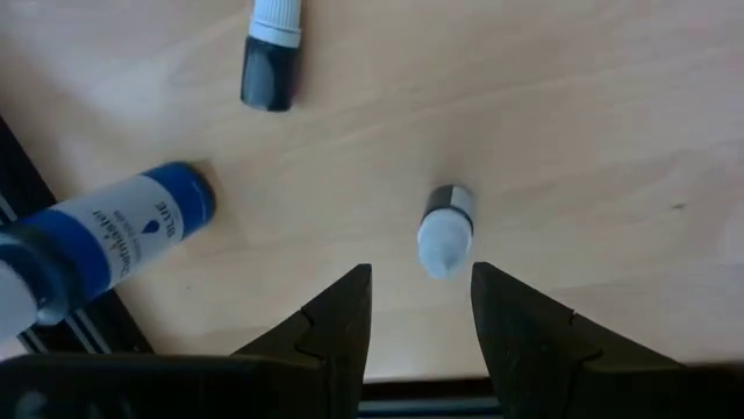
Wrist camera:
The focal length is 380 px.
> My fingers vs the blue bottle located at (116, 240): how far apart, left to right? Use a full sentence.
The arm's lateral step to align the jaws with the blue bottle located at (116, 240) is 0.099 m to the left.
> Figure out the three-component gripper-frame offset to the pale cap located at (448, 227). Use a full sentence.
To land the fingertips on the pale cap located at (448, 227), translate the gripper 0.015 m to the right, 0.005 m up and 0.026 m forward.
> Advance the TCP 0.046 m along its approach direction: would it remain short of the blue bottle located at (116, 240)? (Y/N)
N.
